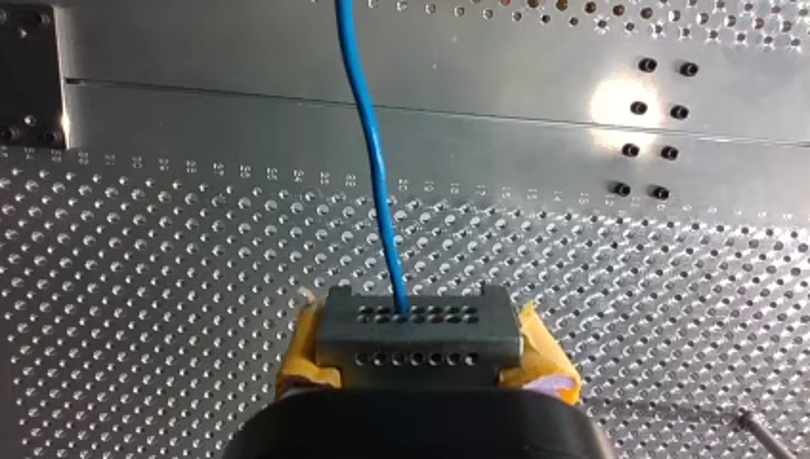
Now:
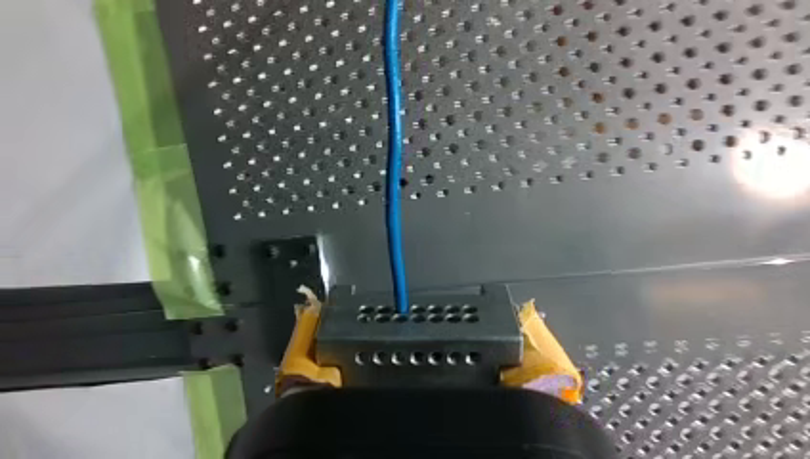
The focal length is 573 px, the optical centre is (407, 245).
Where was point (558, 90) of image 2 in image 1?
out of view
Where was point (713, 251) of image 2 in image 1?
[444, 101]
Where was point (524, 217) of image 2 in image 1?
[278, 31]
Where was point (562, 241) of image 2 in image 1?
[312, 65]
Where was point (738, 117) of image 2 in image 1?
out of view
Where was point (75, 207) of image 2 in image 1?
out of view
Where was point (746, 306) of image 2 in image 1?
[462, 157]
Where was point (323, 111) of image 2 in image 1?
out of view
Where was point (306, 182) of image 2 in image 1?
out of view
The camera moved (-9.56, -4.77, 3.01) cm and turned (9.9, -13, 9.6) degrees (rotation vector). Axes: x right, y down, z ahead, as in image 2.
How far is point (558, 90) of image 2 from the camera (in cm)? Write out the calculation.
In image 1: out of view, so can't triangulate
Depth ~ 38.9 cm
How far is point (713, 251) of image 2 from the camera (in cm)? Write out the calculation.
In image 1: (444, 101)
Lens distortion: small
Without the rotation = (444, 101) rotated by (-9.9, 13, -9.6) degrees = (558, 184)
Parallax in x = 558 - 713 = -155 px
Pixels from centre = 558 - 407 = 151 px
Depth = (focal length * move right - pixels from centre * move ahead) / parallax = (573 * (-9.56) - 151 * 3.01) / (-155) = (-5477.88 - 454.51) / (-155) = -5932.39 / (-155) = 38.3 cm
